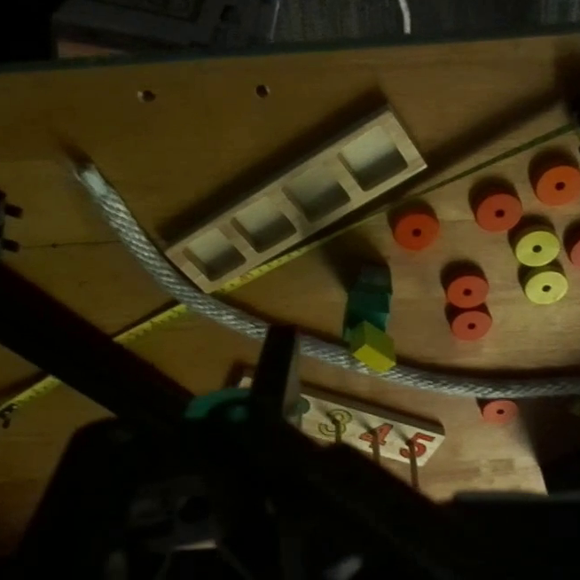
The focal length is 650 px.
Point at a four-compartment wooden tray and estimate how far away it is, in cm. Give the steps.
Pixel: (291, 207)
Edges: (277, 176), (313, 235)
Span in the image = sqrt((313 - 277)^2 + (235 - 176)^2) = 69 px
Physical span: about 5.6 cm
Depth = focal length * physical span / span in the image = 650 * 5.6 / 69 = 52.8 cm
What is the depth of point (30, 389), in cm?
65.4
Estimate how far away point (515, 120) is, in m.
0.465
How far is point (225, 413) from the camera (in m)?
0.114
